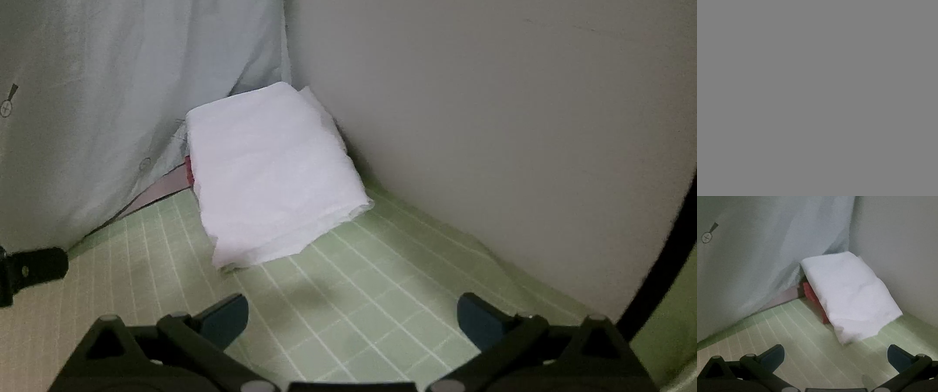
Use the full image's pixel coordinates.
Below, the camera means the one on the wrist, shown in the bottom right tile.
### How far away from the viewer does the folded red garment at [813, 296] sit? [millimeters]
The estimated depth of the folded red garment at [813, 296] from the camera is 550 millimeters.

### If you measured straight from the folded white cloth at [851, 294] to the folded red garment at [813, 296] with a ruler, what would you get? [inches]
Straight-line distance, the folded white cloth at [851, 294] to the folded red garment at [813, 296]: 5.3 inches.

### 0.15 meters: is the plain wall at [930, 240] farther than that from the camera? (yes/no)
yes

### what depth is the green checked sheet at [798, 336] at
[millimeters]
The camera is separated from the green checked sheet at [798, 336] by 447 millimeters.

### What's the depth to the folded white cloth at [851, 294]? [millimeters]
Seen from the camera, the folded white cloth at [851, 294] lies at a depth of 494 millimeters.

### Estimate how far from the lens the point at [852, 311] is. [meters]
The distance between the lens and the point at [852, 311] is 0.465 meters.

